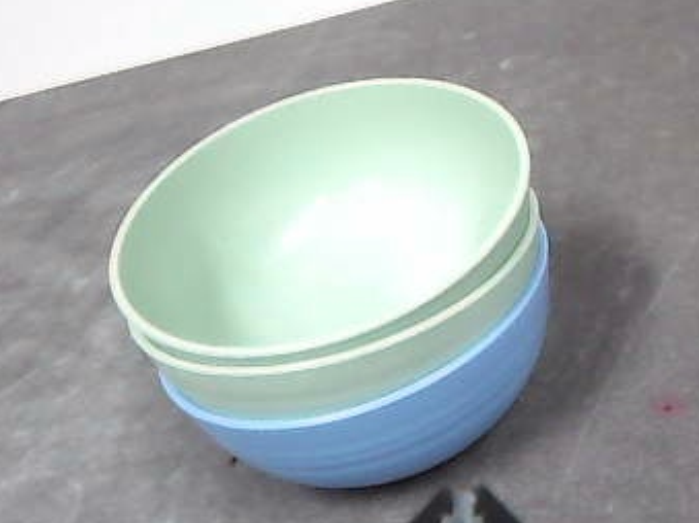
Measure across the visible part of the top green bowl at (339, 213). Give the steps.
Real size ≈ 13.1 cm
Edges: (112, 284), (526, 158)
Size in the image = √((526 - 112)² + (284 - 158)²) = 433 px
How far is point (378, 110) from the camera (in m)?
0.34
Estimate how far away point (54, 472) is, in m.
0.37
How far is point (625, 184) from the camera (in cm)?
42.2
